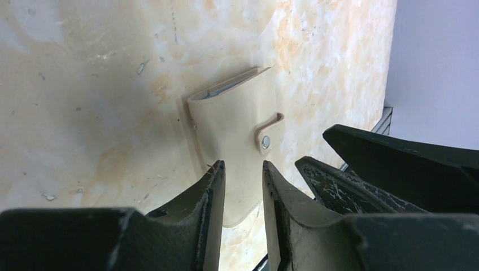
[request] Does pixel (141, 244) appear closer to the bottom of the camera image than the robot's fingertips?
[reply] yes
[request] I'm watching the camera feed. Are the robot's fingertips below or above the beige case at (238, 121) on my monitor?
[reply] below
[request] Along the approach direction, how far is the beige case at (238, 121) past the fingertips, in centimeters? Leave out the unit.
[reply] 3.0
